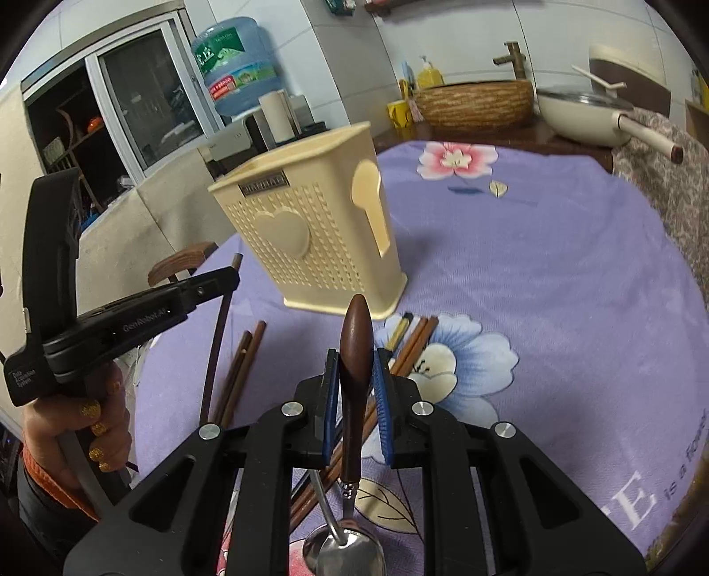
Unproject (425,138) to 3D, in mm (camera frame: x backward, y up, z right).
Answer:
(-687, 423, 206)

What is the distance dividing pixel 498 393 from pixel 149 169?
1206 millimetres

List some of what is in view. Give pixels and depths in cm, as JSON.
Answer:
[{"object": "worktop", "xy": [554, 275], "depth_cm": 20.1}, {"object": "spoon", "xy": [355, 350], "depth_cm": 11.3}]

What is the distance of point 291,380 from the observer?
8.74 inches

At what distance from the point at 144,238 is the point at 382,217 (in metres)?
1.003

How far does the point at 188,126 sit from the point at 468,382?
4.218 ft

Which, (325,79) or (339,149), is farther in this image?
(325,79)

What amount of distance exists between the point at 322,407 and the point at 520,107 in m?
0.804

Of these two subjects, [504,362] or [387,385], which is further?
[504,362]

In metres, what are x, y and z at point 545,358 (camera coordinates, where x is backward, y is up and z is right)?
(-0.153, -0.051, 0.135)

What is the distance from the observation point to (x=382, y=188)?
0.211 meters

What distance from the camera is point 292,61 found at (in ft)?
2.364

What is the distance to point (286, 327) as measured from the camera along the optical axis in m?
0.276

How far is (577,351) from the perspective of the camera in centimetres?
14.3

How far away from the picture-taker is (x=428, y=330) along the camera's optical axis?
21.4 cm

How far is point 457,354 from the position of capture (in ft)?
0.621

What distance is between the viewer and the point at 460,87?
513 mm

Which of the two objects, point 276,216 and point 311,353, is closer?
point 276,216
